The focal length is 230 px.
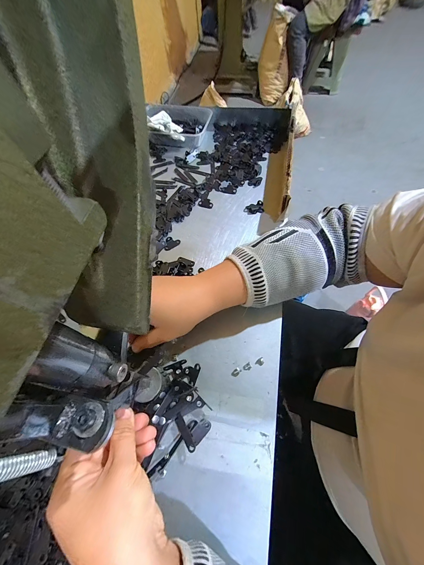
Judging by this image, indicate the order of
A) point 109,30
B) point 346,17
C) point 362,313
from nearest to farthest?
point 109,30 < point 362,313 < point 346,17

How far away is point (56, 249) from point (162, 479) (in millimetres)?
264

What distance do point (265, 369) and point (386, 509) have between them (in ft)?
0.528

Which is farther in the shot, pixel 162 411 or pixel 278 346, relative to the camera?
pixel 278 346

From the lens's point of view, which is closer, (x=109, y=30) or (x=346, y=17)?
(x=109, y=30)

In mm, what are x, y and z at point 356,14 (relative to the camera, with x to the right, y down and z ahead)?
(1120, -2078, 1783)

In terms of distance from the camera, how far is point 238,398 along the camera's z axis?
267mm

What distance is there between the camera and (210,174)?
0.471m

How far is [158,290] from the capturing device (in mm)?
253

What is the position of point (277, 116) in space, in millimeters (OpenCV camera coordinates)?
(150, -379, 526)

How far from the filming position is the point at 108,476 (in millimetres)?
175

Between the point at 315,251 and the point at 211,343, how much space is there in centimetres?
17.3

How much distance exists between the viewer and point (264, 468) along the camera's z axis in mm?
234

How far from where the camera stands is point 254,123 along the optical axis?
21.13 inches

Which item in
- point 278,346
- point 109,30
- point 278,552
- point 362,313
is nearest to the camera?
point 109,30

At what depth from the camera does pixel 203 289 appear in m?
0.261

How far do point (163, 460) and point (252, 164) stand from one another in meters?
0.501

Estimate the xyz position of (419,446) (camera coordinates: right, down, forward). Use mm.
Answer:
(188, 148, 208)

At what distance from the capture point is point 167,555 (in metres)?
0.165

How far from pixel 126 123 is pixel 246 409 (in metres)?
0.278

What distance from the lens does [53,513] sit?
0.162 metres

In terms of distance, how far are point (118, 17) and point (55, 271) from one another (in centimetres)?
9.5

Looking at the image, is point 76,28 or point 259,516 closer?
point 76,28
